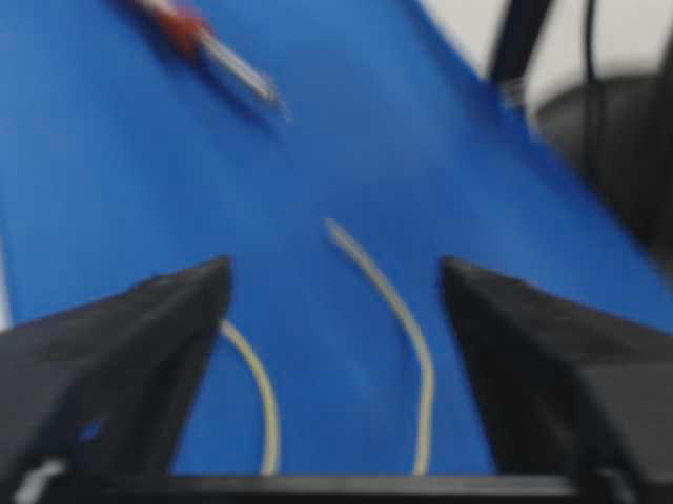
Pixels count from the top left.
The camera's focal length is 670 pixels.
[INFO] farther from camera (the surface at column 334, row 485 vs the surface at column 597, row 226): surface at column 597, row 226
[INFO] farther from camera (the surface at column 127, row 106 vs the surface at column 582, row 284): surface at column 127, row 106
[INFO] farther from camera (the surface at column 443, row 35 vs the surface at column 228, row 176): surface at column 443, row 35
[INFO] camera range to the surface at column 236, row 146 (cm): 38.8
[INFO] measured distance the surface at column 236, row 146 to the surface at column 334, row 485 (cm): 33.1
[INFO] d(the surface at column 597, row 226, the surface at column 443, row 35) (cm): 17.7
